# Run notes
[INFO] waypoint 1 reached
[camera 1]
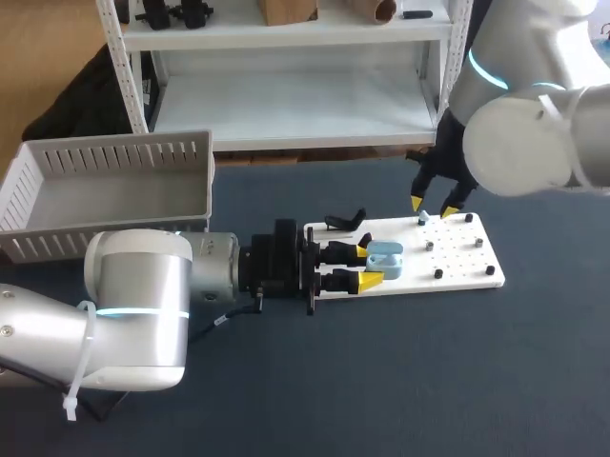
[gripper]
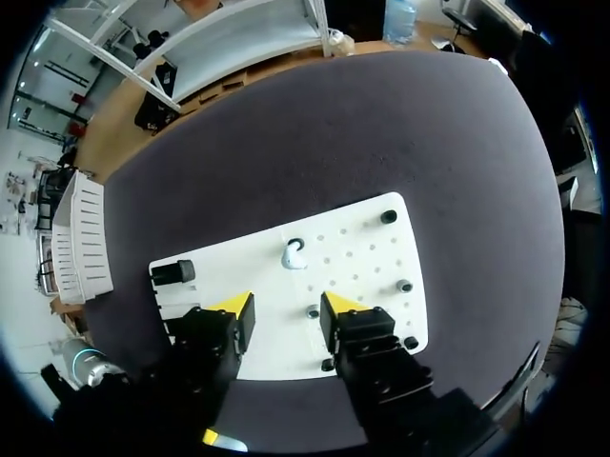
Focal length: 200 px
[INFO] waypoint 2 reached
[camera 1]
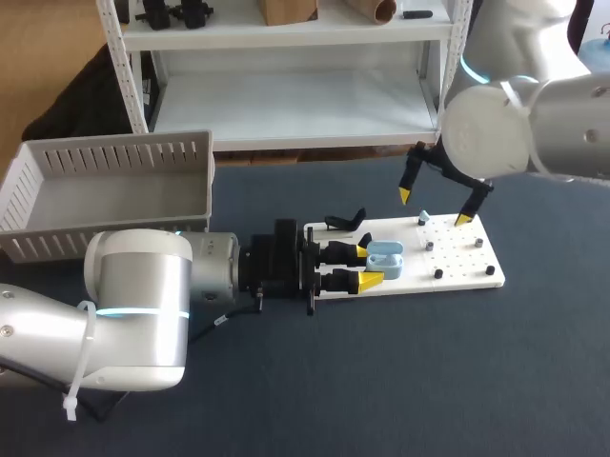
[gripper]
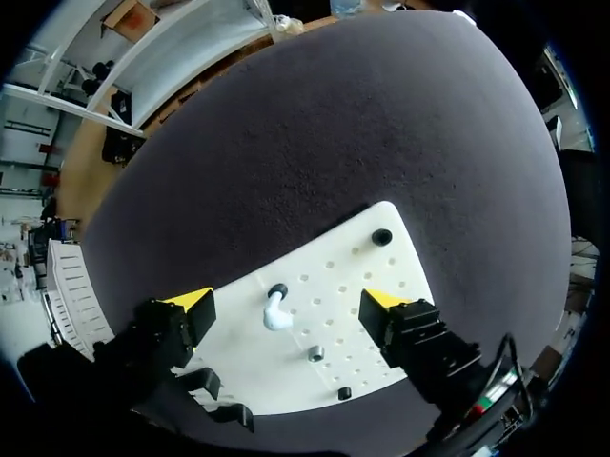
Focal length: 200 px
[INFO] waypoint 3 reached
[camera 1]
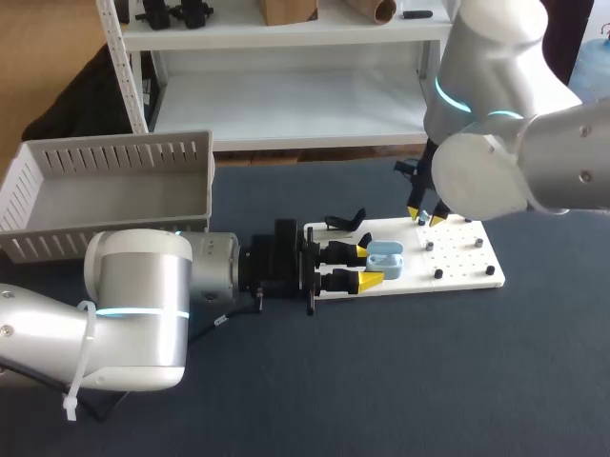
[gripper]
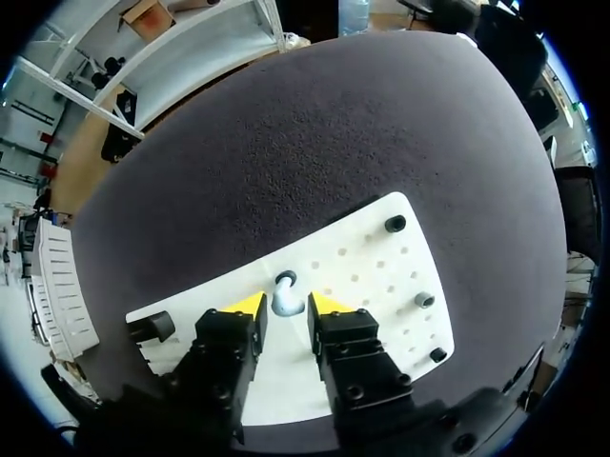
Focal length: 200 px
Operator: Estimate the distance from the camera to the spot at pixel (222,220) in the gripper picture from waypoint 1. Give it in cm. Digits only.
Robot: 19.8
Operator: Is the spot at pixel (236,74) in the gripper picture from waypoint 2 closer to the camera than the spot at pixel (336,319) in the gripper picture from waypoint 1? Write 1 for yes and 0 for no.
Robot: 0
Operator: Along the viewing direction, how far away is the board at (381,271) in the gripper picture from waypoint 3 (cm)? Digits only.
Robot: 12.5
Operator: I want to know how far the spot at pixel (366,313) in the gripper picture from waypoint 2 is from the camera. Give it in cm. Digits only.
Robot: 9.1
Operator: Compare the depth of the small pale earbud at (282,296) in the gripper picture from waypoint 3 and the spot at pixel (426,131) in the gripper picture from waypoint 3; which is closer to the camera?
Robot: small pale earbud at (282,296) in the gripper picture from waypoint 3
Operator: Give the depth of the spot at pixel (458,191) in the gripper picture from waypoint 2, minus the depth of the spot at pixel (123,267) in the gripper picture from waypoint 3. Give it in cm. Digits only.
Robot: -4.1
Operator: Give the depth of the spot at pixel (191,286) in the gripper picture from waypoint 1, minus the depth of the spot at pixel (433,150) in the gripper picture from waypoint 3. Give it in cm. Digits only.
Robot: 5.8
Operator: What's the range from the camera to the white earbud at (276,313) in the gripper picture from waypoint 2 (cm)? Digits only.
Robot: 11.0
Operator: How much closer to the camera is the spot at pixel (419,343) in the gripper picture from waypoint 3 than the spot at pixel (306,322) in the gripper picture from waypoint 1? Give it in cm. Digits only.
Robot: 5.1
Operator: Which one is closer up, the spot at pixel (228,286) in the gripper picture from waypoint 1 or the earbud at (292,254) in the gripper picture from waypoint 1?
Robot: earbud at (292,254) in the gripper picture from waypoint 1
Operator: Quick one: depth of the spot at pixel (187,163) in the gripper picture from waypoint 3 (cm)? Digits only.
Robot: 16.2
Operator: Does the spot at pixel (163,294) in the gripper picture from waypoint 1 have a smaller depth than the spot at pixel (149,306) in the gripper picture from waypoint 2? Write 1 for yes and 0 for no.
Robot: 0
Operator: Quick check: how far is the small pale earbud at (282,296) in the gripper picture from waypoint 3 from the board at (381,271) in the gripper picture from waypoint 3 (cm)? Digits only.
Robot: 7.2
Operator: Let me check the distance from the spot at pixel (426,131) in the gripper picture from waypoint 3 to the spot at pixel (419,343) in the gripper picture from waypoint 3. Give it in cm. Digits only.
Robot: 17.9
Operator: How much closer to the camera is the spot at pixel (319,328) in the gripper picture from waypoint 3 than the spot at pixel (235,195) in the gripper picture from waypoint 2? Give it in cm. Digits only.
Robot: 7.8
